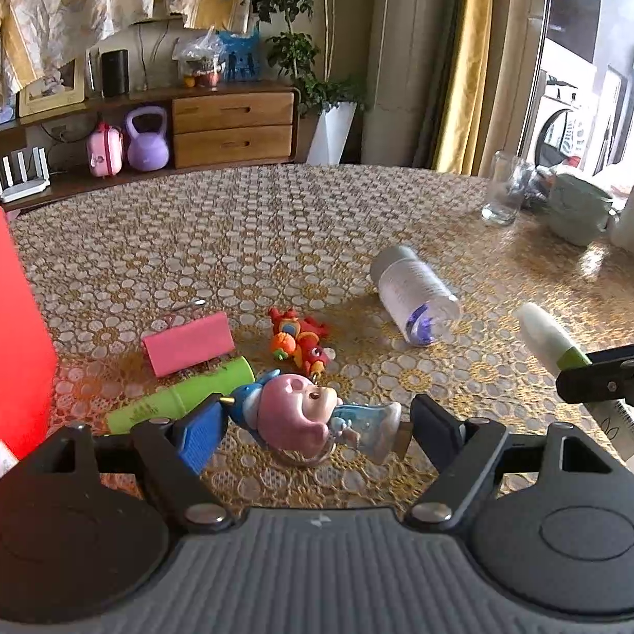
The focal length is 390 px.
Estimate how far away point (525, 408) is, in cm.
20.8
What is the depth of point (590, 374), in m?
0.145
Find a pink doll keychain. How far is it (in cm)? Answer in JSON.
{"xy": [287, 411], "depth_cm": 13.6}
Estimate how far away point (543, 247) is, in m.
0.391
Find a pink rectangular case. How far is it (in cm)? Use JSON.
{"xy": [175, 349], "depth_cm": 20.4}
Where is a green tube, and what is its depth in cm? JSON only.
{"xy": [173, 402], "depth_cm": 17.5}
